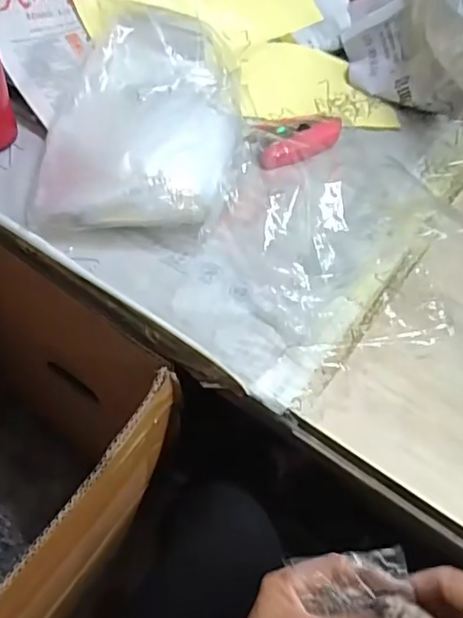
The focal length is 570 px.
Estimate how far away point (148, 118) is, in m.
0.536
